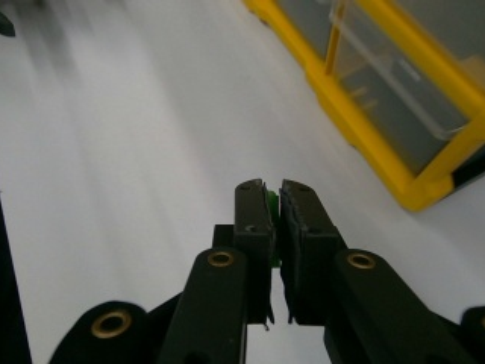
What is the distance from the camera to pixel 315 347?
22.5 centimetres

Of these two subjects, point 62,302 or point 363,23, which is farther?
point 62,302

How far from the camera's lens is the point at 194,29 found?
35.8 cm

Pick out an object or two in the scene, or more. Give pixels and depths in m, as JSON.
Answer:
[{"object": "case", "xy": [404, 174], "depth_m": 0.244}]

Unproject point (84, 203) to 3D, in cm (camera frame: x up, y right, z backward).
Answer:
(-2.0, -14.0, -28.9)

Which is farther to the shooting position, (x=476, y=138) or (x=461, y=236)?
(x=461, y=236)

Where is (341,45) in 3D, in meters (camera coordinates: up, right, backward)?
(0.103, 0.075, -0.248)

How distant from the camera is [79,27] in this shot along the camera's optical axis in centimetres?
38.1

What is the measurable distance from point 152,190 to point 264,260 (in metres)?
0.227

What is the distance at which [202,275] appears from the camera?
0.065 meters

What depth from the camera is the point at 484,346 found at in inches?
2.04

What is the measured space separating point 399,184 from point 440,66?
0.320 ft

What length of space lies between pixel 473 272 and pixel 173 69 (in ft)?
1.032

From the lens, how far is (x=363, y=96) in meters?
0.257

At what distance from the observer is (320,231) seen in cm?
7.7

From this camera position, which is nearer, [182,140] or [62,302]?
[62,302]

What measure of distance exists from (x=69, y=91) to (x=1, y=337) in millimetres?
260

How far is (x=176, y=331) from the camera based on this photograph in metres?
0.051
